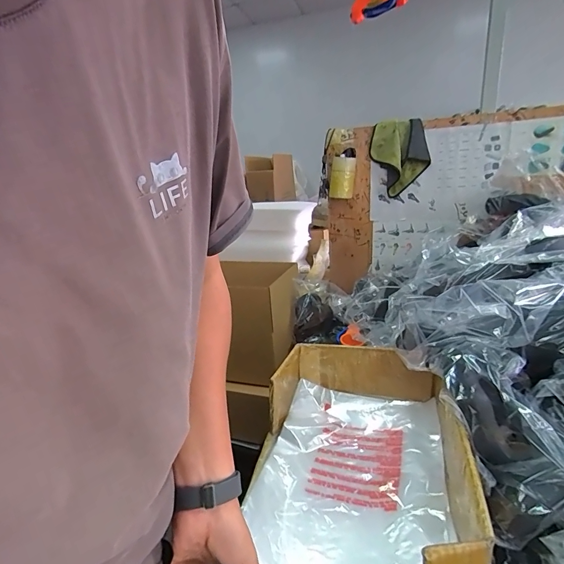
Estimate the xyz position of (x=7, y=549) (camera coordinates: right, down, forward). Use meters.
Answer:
(-0.154, 0.150, 0.202)

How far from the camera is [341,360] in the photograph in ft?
2.51

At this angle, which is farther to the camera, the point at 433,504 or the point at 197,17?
the point at 433,504

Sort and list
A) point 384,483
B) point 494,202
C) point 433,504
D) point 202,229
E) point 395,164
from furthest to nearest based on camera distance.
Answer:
point 395,164 → point 494,202 → point 384,483 → point 433,504 → point 202,229

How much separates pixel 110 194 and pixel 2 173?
0.06 metres

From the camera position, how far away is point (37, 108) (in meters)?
0.16

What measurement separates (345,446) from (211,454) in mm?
394

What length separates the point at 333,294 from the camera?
1.26m

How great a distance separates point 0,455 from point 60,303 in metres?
0.08

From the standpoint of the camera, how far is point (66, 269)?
0.19 meters

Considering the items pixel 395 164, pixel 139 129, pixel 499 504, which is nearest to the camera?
pixel 139 129

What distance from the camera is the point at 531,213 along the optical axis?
88.6cm

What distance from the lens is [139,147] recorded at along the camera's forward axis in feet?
0.73

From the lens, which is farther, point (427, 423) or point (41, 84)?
point (427, 423)

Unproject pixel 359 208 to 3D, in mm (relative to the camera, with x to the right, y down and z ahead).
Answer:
(278, -262, 1291)

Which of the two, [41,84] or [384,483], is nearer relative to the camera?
[41,84]

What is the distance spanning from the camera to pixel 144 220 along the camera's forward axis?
0.23 m

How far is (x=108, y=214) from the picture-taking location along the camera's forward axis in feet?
0.68

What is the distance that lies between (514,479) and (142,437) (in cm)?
46.0

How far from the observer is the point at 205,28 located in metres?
0.25

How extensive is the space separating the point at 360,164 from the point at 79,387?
3.937 ft

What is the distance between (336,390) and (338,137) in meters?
0.87

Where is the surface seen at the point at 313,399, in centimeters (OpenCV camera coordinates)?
(6.9, 25.5, 78.2)
